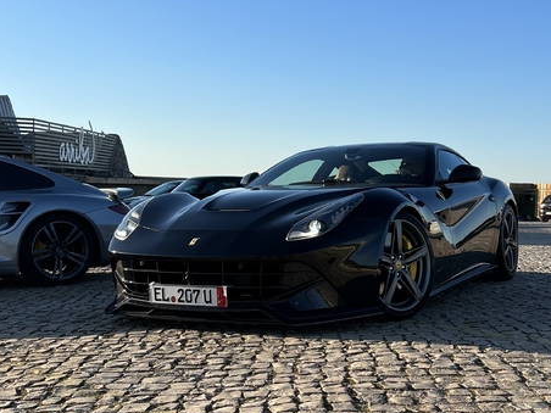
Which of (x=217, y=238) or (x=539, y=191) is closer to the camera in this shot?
(x=217, y=238)

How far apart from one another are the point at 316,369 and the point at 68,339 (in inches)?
64.7

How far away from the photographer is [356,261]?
4380 millimetres

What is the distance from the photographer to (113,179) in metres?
27.1

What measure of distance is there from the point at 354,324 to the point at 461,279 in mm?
1470

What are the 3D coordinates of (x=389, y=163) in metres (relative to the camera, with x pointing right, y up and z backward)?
(0.89, 0.33, -5.82)

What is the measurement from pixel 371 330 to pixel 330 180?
62.0 inches

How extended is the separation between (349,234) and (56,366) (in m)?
1.78

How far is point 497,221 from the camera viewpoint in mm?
6773

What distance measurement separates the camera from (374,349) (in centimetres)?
394

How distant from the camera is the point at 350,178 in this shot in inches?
225

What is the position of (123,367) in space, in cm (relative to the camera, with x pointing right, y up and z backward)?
(-74, -78, -365)

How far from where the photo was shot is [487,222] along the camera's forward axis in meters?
6.43

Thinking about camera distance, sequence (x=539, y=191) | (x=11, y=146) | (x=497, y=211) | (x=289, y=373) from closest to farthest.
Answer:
1. (x=289, y=373)
2. (x=497, y=211)
3. (x=11, y=146)
4. (x=539, y=191)

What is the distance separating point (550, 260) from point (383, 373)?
23.3 feet

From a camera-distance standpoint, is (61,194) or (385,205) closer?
(385,205)

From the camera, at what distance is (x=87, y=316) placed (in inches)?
204

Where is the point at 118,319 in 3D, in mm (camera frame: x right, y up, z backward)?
(-1039, -754, -5000)

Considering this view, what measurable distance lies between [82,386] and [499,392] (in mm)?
1796

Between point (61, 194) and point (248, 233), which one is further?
point (61, 194)

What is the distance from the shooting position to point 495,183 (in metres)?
6.99

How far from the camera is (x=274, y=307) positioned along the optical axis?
4.19 m

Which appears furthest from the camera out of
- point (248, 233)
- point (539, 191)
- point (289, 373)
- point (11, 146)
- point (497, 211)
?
point (539, 191)
